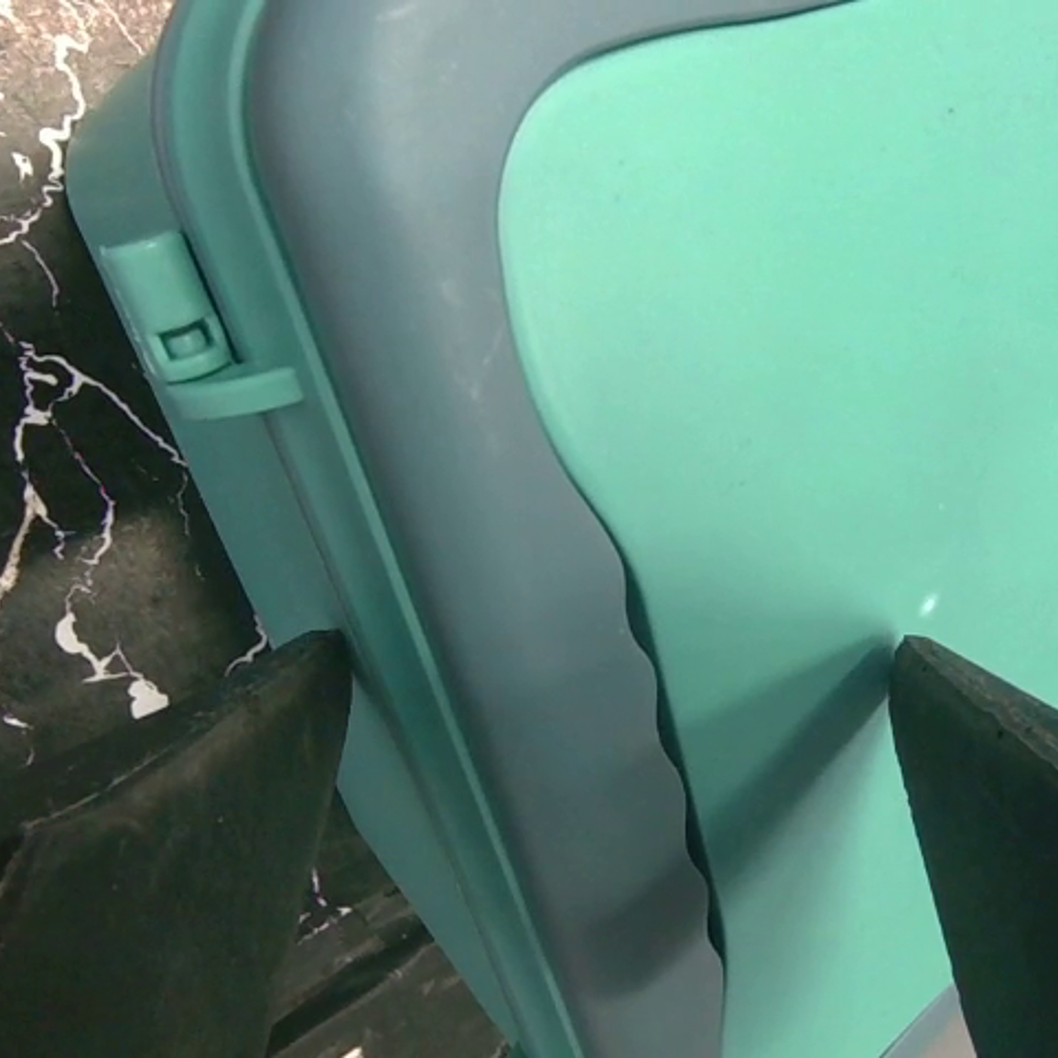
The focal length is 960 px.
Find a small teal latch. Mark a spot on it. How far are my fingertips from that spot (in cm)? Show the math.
Where the fingertips would meet: pixel (615, 652), depth ≈ 14.9 cm
Small teal latch: pixel (217, 386), depth ≈ 10.0 cm
Forward = object depth - fingertip depth = 10.0 - 14.9 = -4.9 cm
Right of the fingertips ≈ -4.1 cm
Down from the fingertips ≈ -3.4 cm
Distance = √(forward² + right² + down²) = √((-4.9)² + (-4.1)² + (-3.4)²) = 7.2 cm
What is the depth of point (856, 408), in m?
0.126
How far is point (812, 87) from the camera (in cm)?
10.9
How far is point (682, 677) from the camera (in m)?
0.120
